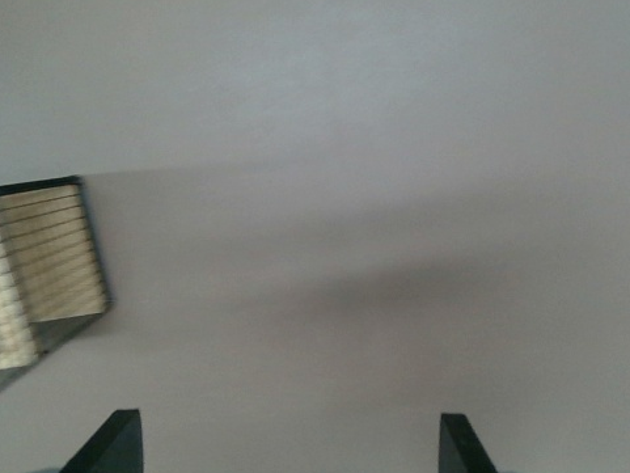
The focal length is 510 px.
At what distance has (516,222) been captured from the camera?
566 millimetres

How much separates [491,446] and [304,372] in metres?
0.253

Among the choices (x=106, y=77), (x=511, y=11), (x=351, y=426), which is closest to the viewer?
(x=511, y=11)

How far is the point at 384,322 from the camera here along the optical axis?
599mm

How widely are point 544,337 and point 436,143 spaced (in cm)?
26.4

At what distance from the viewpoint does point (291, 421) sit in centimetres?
63.2

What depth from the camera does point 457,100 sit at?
544 millimetres

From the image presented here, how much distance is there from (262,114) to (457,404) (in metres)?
0.415

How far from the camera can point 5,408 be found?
651mm

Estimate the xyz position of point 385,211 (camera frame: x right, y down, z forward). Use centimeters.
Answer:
(8.0, -2.8, 57.3)

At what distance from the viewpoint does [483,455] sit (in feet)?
0.392

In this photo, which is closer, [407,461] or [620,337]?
[620,337]

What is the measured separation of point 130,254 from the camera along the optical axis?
1.972ft

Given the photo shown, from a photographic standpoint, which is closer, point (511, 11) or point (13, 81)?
point (511, 11)

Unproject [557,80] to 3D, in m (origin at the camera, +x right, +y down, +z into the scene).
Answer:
(0.260, -0.167, 0.534)

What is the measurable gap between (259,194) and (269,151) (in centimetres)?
5.0

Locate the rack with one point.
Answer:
[25,273]

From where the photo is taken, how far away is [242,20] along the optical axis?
0.542 m
